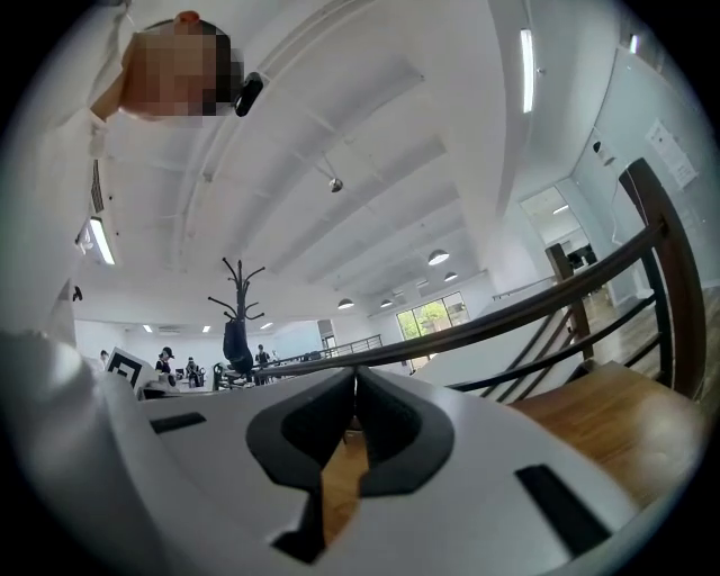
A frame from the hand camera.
how far away is the surface at (x=289, y=165) from the camera in this shot

2.21 meters

Tell me the distance from the viewpoint to the surface at (x=349, y=140).

1.94 meters

which is deeper the surface at (x=407, y=160) or the surface at (x=307, y=209)

The surface at (x=307, y=209)

